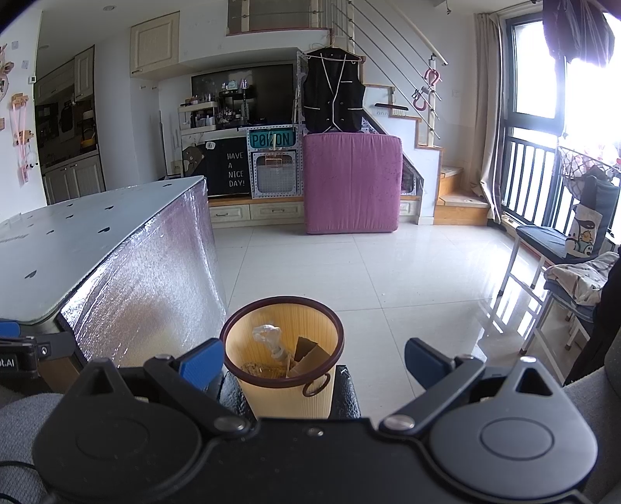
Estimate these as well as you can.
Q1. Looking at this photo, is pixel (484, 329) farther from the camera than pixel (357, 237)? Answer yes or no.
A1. No

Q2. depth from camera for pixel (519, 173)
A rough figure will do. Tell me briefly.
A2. 2.1 meters, roughly.

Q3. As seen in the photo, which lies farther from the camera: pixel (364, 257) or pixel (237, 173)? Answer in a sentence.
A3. That would be pixel (237, 173).

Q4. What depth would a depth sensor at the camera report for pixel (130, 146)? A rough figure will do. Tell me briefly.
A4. 1.9 meters or so.

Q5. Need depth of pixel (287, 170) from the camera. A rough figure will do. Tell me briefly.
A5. Around 2.1 meters.

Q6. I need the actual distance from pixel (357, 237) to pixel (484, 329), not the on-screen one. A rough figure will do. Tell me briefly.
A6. About 1.2 meters.

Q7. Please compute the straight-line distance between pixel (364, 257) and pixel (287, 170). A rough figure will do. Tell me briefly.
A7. Straight line: 0.9 meters.

